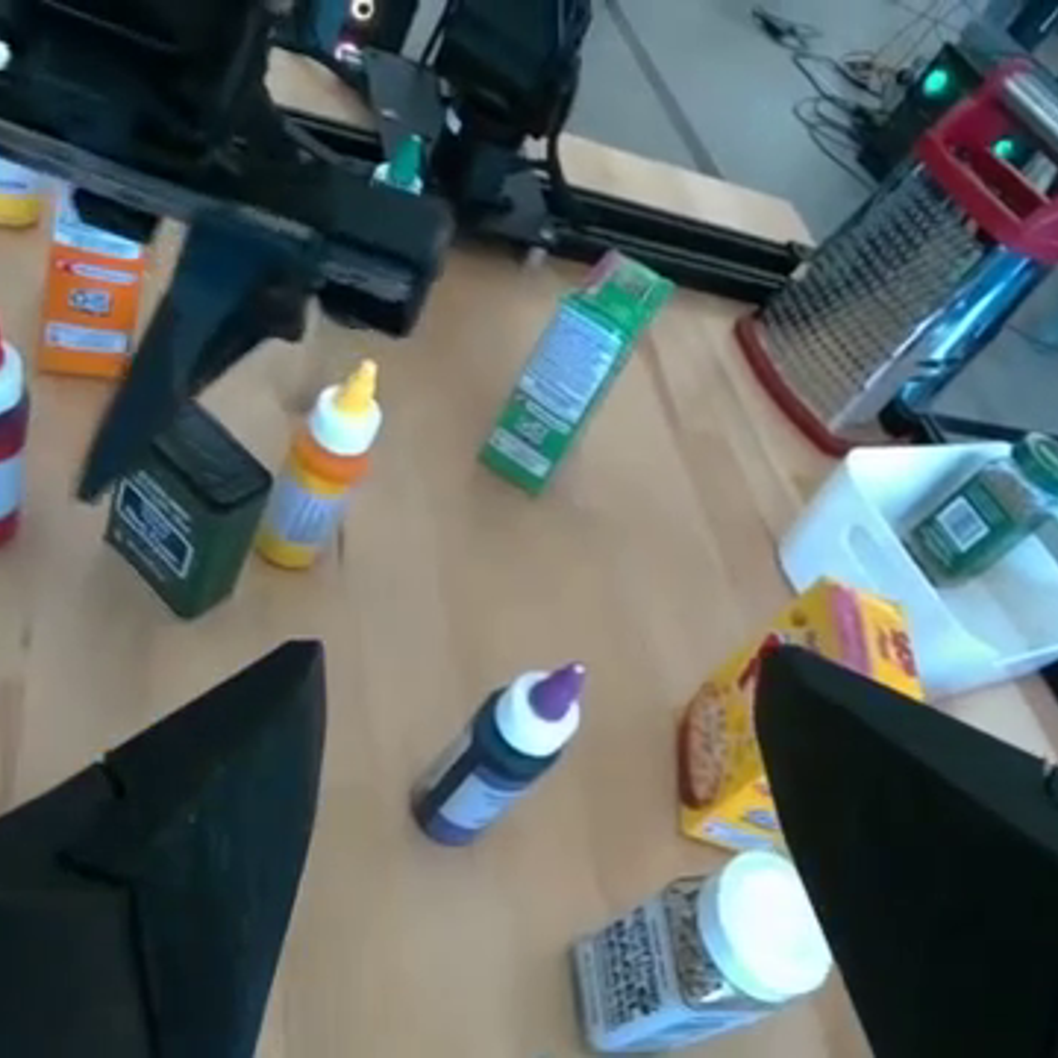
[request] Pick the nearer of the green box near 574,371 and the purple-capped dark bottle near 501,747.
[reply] purple-capped dark bottle
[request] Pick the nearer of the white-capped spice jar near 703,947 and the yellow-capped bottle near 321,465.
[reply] white-capped spice jar
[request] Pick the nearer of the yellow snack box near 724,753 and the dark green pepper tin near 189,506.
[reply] dark green pepper tin
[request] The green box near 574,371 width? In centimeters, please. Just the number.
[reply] 4.1
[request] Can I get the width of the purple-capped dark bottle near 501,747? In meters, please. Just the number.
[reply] 0.030
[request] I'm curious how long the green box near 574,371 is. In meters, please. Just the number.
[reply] 0.134
